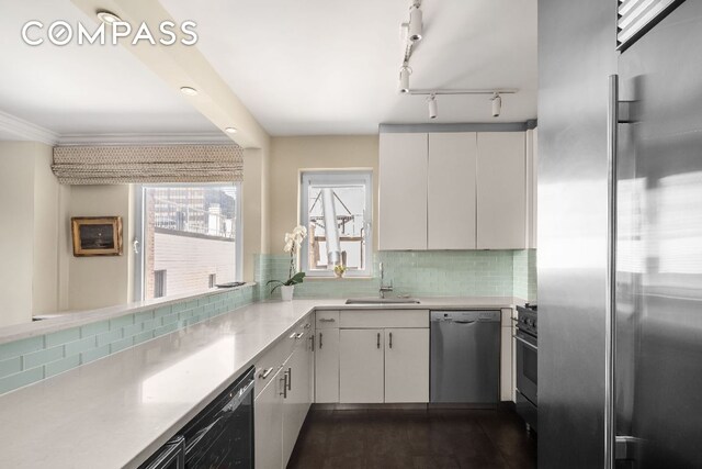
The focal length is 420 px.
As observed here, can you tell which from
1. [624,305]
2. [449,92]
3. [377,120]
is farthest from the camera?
[377,120]

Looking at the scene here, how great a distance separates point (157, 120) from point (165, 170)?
0.51m

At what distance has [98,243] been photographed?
4.12m

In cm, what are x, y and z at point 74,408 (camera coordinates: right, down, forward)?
(-76, 48, 114)

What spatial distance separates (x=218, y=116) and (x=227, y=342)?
1671 mm

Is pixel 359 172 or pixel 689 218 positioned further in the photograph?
pixel 359 172

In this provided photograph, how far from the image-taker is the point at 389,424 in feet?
10.7

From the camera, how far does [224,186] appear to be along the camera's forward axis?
4.23 m

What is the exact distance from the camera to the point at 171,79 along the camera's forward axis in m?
2.29

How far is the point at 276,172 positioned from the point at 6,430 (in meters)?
3.31

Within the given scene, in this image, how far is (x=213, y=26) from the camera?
7.08ft

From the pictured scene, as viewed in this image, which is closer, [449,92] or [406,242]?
[449,92]

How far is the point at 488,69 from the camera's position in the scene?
2.69m

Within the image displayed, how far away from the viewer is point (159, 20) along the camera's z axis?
195cm

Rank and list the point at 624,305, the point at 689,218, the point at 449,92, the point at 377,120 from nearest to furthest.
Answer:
the point at 689,218 < the point at 624,305 < the point at 449,92 < the point at 377,120

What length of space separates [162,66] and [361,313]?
2338 millimetres

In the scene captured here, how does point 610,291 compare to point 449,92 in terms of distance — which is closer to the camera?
point 610,291

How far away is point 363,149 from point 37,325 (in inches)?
126

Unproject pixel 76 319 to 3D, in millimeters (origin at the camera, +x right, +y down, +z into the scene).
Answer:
(-1028, 316, 1556)

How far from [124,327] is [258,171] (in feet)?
7.22

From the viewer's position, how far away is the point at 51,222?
4.03 m

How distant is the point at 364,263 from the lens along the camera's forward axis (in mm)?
4230

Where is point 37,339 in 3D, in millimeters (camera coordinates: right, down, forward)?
(-1023, 344, 1359)
